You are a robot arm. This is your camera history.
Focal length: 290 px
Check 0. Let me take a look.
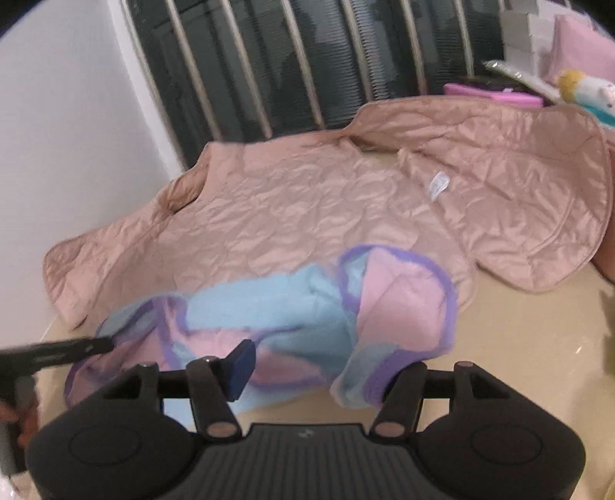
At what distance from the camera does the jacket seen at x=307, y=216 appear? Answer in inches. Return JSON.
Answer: {"estimate_in": 15.5}
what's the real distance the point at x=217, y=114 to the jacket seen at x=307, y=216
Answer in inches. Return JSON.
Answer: {"estimate_in": 18.8}
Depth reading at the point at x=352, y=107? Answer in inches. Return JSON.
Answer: {"estimate_in": 23.6}
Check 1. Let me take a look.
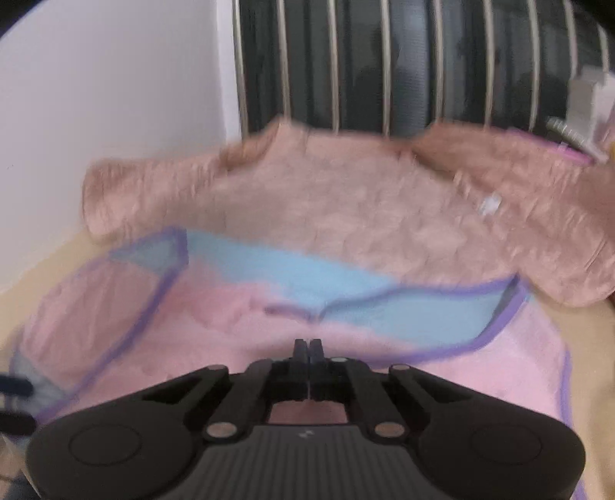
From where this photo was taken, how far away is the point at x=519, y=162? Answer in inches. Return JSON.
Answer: {"estimate_in": 15.0}
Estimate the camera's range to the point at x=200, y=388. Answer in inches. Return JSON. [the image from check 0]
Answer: {"estimate_in": 2.9}
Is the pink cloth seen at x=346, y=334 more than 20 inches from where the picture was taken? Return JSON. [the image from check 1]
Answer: {"estimate": false}
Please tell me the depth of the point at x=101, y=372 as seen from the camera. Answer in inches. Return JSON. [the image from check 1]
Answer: {"estimate_in": 6.8}
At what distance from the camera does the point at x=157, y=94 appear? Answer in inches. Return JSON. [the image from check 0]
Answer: {"estimate_in": 22.9}
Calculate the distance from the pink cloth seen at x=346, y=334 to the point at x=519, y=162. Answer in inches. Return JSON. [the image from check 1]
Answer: {"estimate_in": 18.5}
